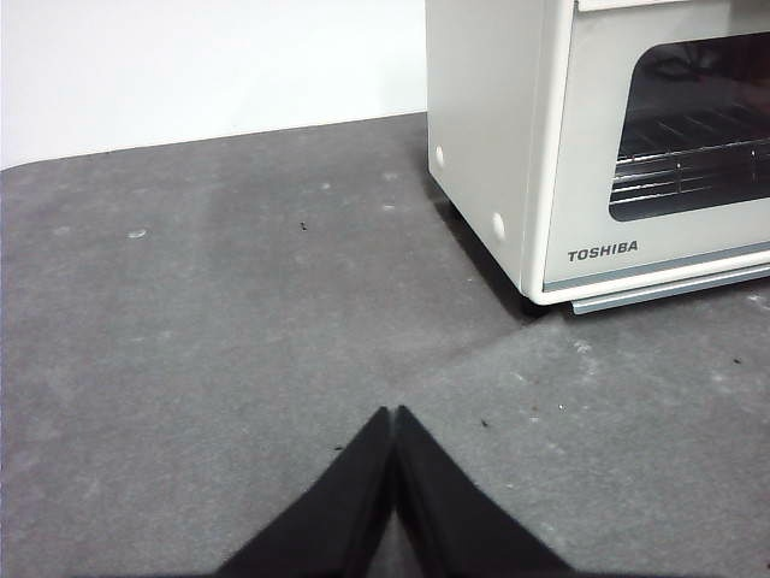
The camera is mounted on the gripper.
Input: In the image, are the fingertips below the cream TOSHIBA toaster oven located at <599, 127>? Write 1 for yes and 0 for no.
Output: 1
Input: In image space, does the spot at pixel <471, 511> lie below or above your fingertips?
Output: below
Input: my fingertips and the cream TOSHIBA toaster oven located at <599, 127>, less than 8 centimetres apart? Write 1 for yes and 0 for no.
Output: 0
